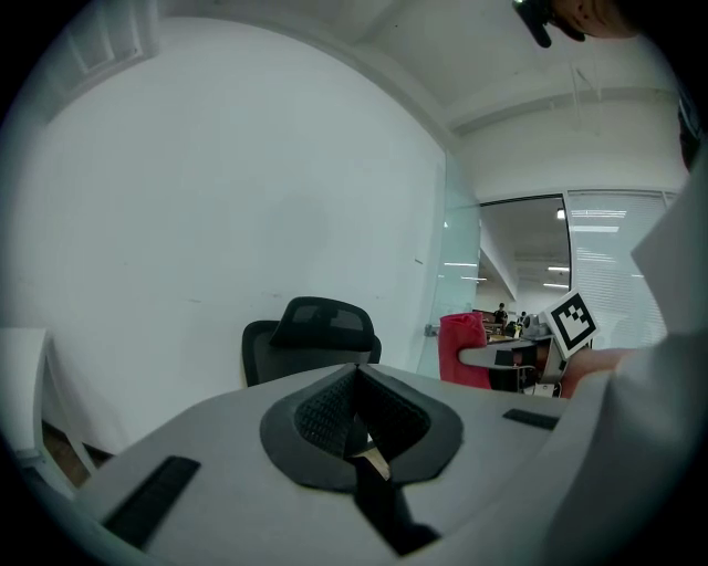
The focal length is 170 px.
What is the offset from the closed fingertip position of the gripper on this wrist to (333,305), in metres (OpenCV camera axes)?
(-0.083, 0.029, 0.471)

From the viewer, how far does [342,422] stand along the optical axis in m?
0.085

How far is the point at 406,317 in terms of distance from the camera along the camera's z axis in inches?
38.78

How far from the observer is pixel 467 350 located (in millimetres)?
195

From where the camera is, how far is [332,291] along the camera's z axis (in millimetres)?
701

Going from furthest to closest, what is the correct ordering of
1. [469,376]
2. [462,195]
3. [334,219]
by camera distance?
[462,195], [334,219], [469,376]

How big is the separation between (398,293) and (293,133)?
0.949 metres

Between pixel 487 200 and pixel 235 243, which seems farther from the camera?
pixel 487 200

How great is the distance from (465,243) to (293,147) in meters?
1.415

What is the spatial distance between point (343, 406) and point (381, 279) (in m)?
0.781

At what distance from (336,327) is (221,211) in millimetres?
567

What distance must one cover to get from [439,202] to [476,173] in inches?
35.39

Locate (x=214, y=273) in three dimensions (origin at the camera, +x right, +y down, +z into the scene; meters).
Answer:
(-0.463, -0.029, 0.454)

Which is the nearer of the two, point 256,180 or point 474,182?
point 256,180

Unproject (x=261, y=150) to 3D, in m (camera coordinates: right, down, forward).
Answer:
(-0.357, -0.505, 0.491)

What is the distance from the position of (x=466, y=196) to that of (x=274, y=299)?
178.9 centimetres

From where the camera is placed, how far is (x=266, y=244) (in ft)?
1.788

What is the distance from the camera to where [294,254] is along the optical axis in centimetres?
60.5

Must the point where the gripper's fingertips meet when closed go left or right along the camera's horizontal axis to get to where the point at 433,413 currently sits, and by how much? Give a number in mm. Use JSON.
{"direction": "right", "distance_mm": 23}

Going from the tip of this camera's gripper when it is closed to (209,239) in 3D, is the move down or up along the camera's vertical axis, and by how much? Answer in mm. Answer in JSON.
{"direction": "up", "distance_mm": 196}

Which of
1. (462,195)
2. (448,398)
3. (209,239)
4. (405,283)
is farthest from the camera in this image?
(462,195)

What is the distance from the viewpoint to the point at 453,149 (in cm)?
140.8

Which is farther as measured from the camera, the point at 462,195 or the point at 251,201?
the point at 462,195

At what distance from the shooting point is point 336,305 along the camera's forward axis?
586mm

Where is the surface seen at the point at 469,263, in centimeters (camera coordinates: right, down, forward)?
(103.1, -17.0, 132.6)

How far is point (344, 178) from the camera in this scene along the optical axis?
696 millimetres

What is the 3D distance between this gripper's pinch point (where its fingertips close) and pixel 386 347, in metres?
0.871
